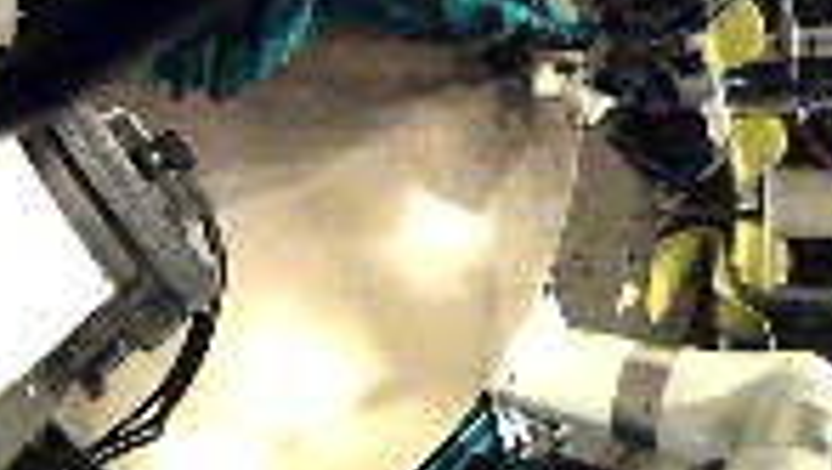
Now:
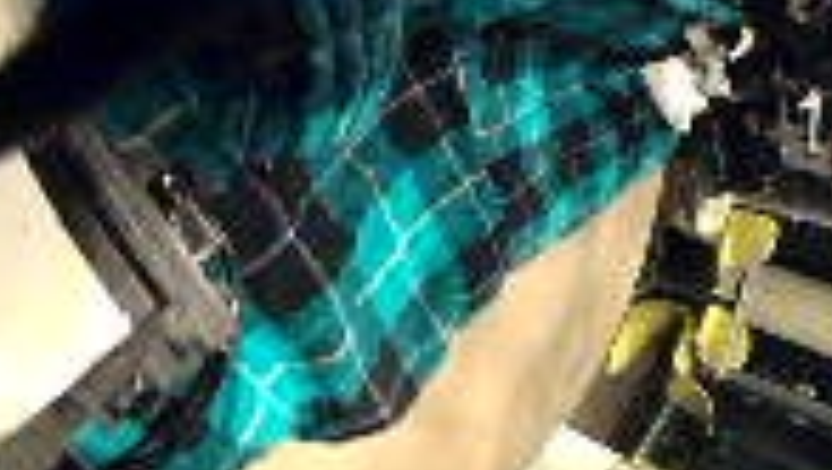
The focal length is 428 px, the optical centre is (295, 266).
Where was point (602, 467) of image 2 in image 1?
[616, 356]
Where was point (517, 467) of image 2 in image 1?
[468, 362]
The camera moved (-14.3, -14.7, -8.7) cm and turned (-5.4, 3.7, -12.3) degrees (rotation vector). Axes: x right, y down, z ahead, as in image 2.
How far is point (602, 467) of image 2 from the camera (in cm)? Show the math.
In image 1: (616, 356)
Lens distortion: too large to triangulate
Depth by eye ≈ 42.9 cm
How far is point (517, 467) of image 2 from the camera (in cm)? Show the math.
In image 1: (468, 362)
Lens distortion: too large to triangulate
Depth by eye ≈ 39.3 cm
